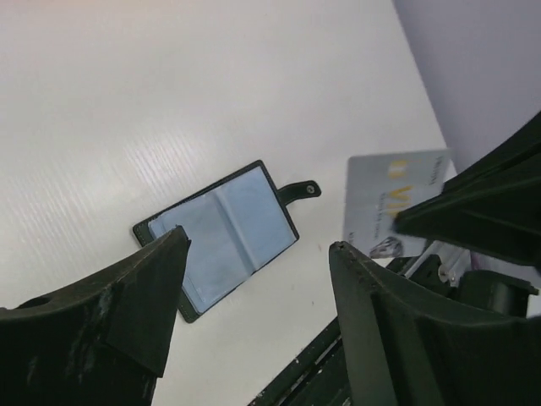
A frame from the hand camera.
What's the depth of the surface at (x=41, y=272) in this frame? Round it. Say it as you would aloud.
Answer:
twenty-five centimetres
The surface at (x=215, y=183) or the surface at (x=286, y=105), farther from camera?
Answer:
the surface at (x=286, y=105)
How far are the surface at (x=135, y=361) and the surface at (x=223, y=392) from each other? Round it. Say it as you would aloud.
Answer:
twenty-six centimetres
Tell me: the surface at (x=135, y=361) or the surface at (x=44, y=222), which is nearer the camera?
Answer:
the surface at (x=135, y=361)
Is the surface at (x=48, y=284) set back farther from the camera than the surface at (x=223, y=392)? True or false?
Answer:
false
